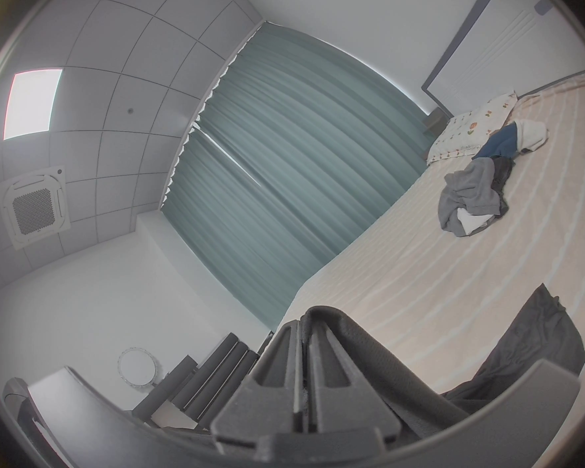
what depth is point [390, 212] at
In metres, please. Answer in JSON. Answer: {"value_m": 1.10}
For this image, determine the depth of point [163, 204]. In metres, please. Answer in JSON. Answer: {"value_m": 2.59}
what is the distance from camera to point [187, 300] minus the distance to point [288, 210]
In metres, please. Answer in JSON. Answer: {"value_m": 0.39}
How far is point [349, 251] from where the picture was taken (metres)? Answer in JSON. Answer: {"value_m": 1.24}
